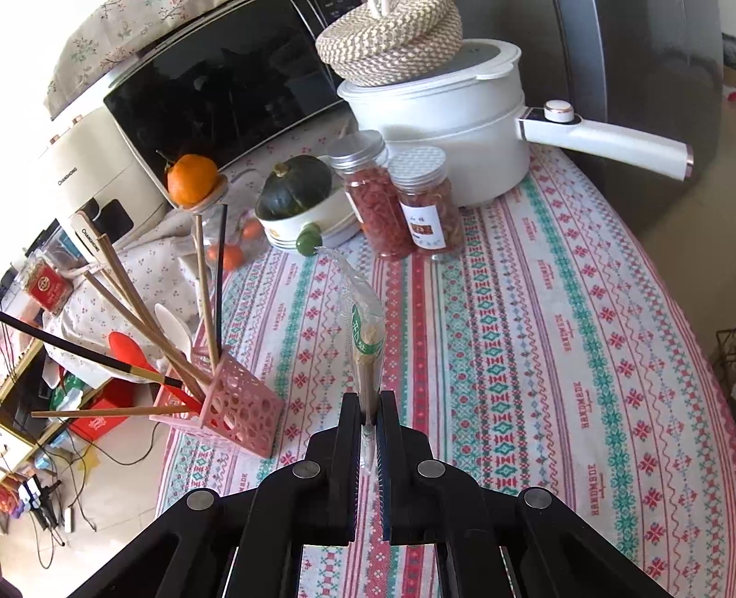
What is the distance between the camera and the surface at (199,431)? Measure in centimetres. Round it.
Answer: approximately 25 centimetres
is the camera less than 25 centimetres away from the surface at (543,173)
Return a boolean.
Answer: false
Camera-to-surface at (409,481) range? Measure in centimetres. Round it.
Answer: approximately 7 centimetres
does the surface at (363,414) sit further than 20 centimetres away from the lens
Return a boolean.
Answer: false
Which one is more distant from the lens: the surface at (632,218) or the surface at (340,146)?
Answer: the surface at (632,218)
